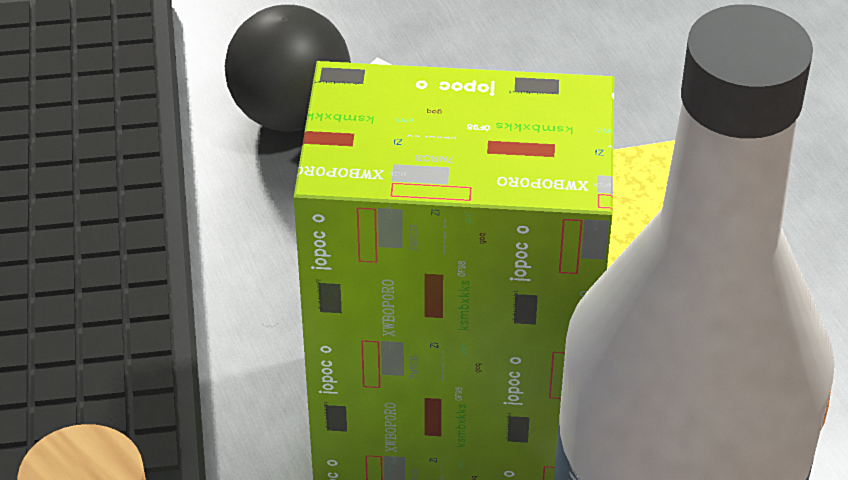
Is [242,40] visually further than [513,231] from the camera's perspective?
Yes

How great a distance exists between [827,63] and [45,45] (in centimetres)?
36.7

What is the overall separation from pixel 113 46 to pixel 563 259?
33.4 centimetres

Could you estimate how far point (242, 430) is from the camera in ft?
2.495

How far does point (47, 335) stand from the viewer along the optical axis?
0.772m

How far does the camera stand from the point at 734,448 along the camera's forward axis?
0.521 meters

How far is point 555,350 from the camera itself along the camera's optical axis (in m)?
0.674

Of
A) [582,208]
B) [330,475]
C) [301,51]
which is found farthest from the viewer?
[301,51]

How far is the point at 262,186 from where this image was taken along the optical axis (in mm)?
853

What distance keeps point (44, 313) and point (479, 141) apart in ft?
0.748

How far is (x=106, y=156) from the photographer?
84.2cm

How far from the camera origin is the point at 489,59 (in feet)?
2.988

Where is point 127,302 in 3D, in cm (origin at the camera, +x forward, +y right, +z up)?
(78.8, -12.1, -2.6)

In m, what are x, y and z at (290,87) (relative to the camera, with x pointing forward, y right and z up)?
(0.838, -0.058, 0.066)

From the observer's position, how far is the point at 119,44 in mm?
895

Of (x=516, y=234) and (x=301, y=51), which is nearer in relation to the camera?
(x=516, y=234)

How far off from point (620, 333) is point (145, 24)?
0.441 meters

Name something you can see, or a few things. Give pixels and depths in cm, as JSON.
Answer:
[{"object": "ball", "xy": [280, 63], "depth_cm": 83.6}]
